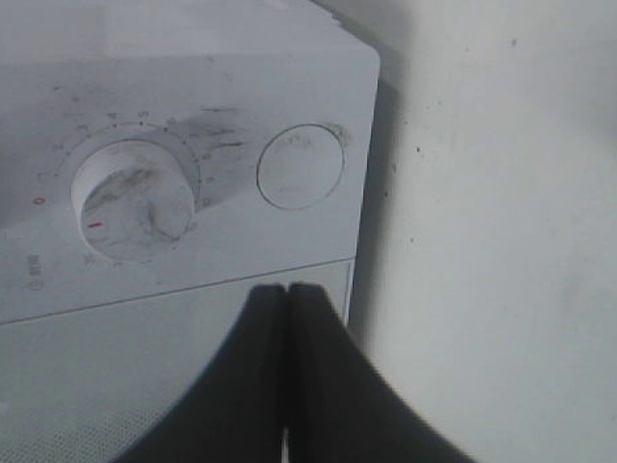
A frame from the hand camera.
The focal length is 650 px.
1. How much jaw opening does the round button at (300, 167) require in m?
0.035 m
